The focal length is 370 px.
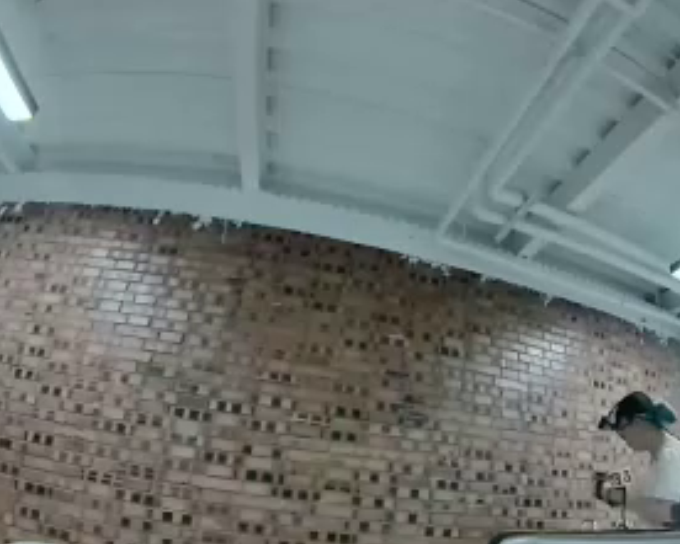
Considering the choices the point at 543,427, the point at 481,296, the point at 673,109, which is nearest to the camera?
the point at 673,109

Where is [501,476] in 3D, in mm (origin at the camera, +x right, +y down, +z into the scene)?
(854, 1030, 1620)

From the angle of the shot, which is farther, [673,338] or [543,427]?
[673,338]

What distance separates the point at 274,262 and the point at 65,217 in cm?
132.0

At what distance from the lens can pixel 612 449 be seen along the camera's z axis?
1.782m

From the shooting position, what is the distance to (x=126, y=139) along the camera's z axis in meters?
2.295

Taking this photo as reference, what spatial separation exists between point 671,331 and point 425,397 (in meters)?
2.195

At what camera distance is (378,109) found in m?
1.960

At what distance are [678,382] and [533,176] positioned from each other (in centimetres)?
198.4

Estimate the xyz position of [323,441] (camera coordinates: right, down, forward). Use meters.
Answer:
(-0.087, 0.785, 1.616)

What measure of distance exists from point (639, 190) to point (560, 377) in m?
1.232

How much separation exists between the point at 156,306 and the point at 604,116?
2.421 metres

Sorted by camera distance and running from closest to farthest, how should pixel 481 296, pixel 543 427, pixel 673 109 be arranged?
pixel 673 109 < pixel 543 427 < pixel 481 296

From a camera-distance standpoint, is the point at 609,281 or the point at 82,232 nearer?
the point at 82,232

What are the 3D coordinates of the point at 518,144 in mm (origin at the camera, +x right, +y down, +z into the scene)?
(793, -627, 1664)

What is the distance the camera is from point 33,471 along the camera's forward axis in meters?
1.353

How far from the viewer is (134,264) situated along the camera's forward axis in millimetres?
1967

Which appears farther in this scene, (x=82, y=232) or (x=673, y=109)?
(x=82, y=232)

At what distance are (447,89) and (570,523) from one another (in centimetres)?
239.2

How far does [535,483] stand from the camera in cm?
161.6

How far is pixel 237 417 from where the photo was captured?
1.626m

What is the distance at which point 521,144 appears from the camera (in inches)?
64.81

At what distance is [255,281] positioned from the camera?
6.565ft
